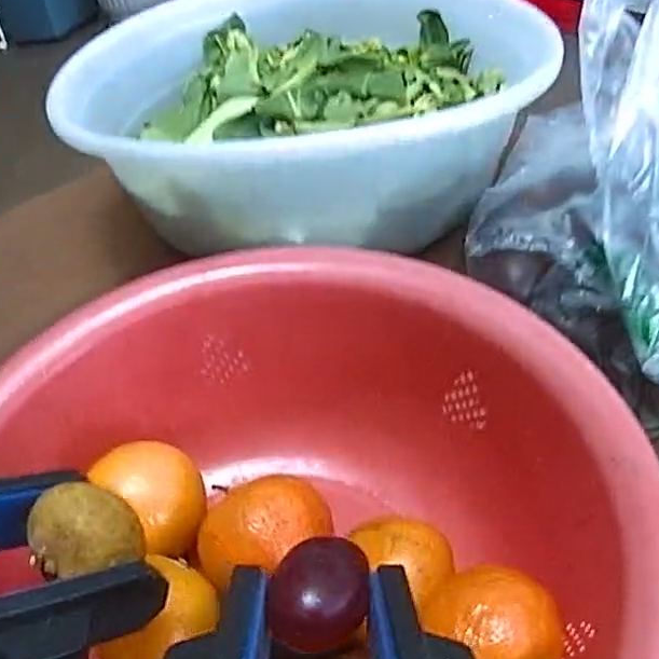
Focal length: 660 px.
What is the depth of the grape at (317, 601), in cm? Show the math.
Actual size ≈ 2.2 cm
Endpoints: (317, 537), (317, 653)
Apparent size = 653 - 537 = 116 px
Distance = focal length · actual size / apparent size = 660 · 2.2 / 116 = 12.5 cm
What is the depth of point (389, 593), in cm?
11.0
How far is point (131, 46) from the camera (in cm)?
31.0
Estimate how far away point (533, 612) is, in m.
0.136
